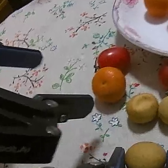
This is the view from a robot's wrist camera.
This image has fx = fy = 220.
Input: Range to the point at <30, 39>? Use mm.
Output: 337 mm
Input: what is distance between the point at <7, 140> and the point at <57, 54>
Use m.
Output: 0.205 m
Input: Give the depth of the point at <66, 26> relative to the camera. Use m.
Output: 0.323 m
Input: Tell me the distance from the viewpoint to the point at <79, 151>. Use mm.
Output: 198 mm
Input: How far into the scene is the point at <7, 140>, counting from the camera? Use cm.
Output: 9.4 cm
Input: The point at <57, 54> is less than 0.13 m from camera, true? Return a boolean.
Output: False
